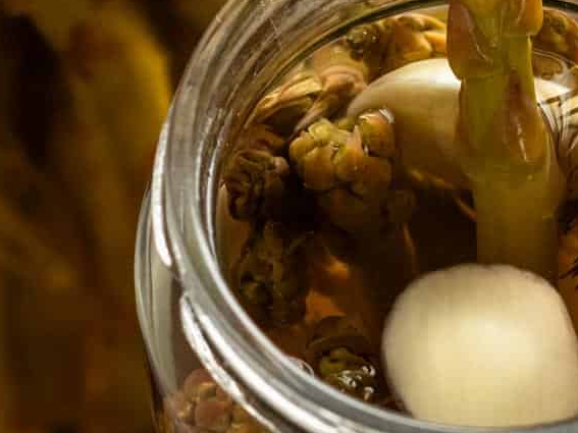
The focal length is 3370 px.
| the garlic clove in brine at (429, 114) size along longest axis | 1.1 inches |
